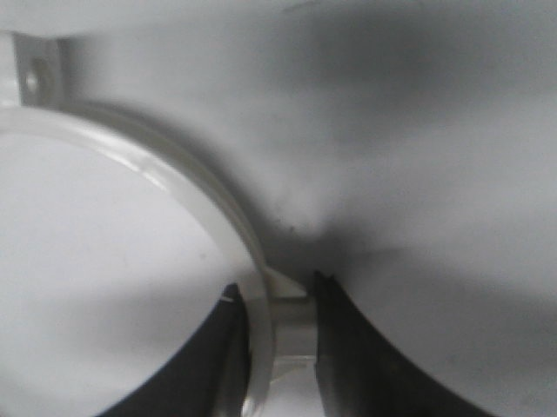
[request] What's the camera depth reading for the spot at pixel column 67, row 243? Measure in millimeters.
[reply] Maybe 127 millimeters.
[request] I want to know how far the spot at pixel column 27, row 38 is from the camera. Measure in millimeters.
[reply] Looks like 98 millimeters.
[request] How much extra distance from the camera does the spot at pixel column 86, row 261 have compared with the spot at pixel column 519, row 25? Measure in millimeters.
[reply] 20 millimeters, approximately.
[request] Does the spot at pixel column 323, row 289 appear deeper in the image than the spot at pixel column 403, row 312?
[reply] no
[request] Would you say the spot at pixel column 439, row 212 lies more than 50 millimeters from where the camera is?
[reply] yes
